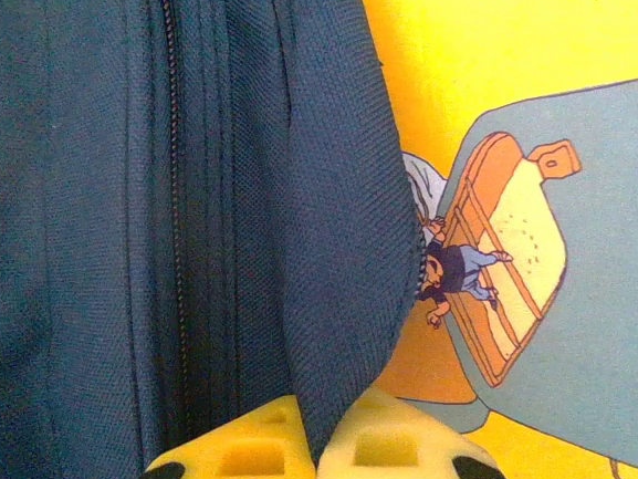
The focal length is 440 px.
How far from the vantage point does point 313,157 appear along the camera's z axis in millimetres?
86

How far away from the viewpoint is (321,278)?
8.3 cm

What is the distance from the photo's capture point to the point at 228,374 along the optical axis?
11.5 centimetres

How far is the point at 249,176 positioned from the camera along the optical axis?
0.375 ft

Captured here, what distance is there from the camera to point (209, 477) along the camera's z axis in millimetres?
60

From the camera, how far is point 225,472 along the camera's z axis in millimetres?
68

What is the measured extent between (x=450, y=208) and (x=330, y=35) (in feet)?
0.157

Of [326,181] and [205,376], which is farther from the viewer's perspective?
[205,376]

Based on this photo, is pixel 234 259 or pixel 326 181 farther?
pixel 234 259

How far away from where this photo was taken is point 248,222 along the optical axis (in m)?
0.115

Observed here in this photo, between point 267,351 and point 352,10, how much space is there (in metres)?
0.084

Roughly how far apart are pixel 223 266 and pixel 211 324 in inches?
0.62

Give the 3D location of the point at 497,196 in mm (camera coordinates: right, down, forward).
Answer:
(41, -10, 101)

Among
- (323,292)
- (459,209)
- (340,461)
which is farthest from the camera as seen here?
(459,209)

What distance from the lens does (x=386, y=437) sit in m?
0.070

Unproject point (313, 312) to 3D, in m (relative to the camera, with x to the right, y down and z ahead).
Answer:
(-0.001, 0.014, 0.082)

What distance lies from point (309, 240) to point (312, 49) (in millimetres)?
39

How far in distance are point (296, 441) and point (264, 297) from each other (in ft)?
0.167

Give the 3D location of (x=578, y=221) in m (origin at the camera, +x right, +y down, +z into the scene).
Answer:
(0.056, -0.004, 0.094)

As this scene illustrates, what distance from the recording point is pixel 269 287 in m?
0.115

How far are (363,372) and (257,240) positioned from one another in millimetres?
50

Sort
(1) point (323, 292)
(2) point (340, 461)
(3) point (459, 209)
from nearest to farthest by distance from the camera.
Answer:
(2) point (340, 461) → (1) point (323, 292) → (3) point (459, 209)

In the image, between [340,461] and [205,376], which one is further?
[205,376]
